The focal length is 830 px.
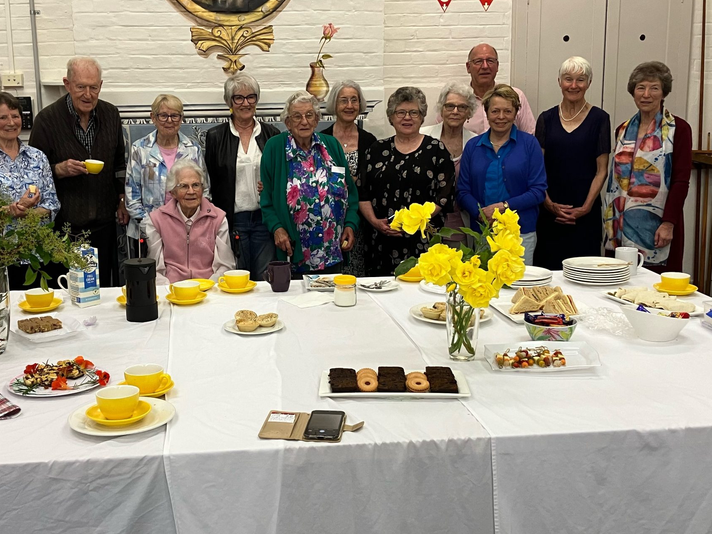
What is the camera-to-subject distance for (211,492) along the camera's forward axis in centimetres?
172

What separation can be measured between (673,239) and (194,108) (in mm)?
2842

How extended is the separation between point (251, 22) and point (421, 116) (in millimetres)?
1642

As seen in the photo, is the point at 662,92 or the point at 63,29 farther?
the point at 63,29

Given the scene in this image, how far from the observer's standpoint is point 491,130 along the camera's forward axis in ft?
13.6

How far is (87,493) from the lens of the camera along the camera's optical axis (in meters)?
1.68

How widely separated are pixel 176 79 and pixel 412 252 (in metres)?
2.06

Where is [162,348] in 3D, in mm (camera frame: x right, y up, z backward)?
(-555, -233, -2361)

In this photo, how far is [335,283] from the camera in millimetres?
2914

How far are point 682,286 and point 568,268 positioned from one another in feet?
1.31

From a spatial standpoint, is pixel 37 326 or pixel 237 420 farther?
pixel 37 326

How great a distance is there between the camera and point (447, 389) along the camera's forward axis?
6.57 feet

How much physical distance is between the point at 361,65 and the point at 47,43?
6.49 feet

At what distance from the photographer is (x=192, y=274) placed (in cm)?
356

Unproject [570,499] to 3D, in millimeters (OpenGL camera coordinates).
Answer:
(460, -499, -1829)

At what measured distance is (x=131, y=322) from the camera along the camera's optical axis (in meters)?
2.64

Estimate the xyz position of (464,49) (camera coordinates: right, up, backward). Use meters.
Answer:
(0.71, 1.44, -5.56)

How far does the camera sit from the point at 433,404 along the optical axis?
6.45 feet

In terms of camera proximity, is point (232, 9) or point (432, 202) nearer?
point (432, 202)

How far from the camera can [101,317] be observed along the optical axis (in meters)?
2.70

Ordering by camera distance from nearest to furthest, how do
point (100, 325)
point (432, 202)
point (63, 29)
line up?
point (100, 325) → point (432, 202) → point (63, 29)

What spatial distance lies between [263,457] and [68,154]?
289 centimetres

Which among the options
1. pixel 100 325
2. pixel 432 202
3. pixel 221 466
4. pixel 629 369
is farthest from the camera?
pixel 432 202
